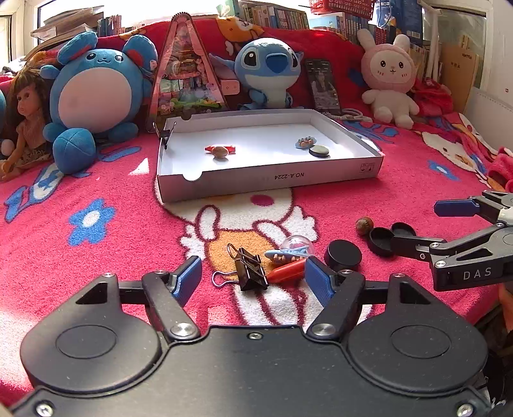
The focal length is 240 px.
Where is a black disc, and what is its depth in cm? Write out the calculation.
Pixel: (318, 150)
Endpoints: (308, 151), (329, 151)
Apparent span = 329 − 308 = 21 px
Actual span ≈ 3.3 cm
Depth = focal length × actual span ÷ apparent span = 240 × 3.3 ÷ 21 = 37.7 cm
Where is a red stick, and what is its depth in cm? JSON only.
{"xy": [285, 273], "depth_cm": 17.4}
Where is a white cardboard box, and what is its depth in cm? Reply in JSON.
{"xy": [265, 180], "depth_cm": 26.9}
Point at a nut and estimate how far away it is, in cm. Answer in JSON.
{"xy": [219, 150], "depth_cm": 32.8}
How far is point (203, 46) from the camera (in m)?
0.37
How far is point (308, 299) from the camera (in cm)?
16.5
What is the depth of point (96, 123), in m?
0.35
